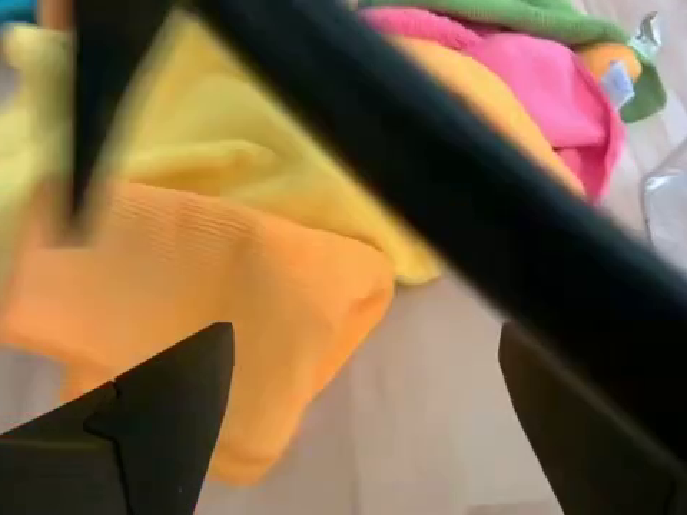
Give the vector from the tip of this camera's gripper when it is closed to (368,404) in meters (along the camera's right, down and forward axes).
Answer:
(0.004, 0.048, 0.103)

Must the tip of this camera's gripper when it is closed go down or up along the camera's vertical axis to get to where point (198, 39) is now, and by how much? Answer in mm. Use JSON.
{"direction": "up", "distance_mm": 123}

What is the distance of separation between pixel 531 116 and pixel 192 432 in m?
0.222

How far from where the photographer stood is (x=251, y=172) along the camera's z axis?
21.6 centimetres

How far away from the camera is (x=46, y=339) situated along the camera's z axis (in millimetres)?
179

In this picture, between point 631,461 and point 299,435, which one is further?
point 299,435

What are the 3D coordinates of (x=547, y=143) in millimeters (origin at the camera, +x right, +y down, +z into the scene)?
(101, -57, 234)

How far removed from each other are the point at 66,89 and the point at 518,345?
0.384 feet

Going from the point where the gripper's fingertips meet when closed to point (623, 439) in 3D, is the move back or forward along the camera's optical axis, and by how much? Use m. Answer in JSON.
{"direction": "back", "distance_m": 0.040}

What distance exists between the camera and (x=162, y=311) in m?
0.180

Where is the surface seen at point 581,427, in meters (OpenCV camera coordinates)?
(0.041, 0.029, 0.080)

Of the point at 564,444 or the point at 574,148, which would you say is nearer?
the point at 564,444

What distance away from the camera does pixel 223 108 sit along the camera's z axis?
22.1 centimetres

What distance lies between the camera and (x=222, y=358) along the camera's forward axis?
95 millimetres

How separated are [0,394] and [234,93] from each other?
0.543 ft

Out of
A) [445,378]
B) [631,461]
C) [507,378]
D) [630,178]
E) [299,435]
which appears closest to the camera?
[631,461]

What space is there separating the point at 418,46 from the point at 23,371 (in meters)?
0.231

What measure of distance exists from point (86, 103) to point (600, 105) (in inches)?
9.91

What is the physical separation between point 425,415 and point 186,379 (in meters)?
0.160

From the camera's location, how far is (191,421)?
0.079 meters

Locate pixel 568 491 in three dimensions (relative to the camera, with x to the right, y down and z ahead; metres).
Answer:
(0.041, 0.042, 0.084)

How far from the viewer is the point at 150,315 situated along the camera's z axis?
18.0cm

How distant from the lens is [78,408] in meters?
0.063

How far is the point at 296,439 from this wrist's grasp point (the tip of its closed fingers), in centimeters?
11.3

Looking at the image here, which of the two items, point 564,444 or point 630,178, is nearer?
point 564,444

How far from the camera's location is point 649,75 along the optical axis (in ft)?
0.916

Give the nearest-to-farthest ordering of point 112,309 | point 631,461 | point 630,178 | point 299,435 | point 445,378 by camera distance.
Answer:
1. point 631,461
2. point 112,309
3. point 299,435
4. point 445,378
5. point 630,178
